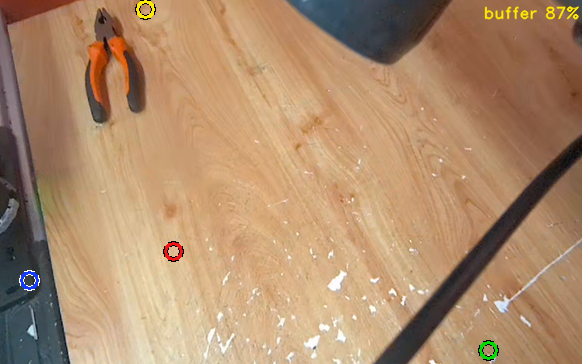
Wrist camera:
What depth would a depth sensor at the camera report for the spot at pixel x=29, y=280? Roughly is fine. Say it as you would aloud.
Sixteen inches.
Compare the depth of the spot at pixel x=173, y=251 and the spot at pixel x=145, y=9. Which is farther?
The spot at pixel x=145, y=9.
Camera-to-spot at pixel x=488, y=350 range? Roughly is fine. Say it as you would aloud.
Fourteen inches.
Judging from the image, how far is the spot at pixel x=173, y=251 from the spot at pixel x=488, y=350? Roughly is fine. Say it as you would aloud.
Eleven inches.
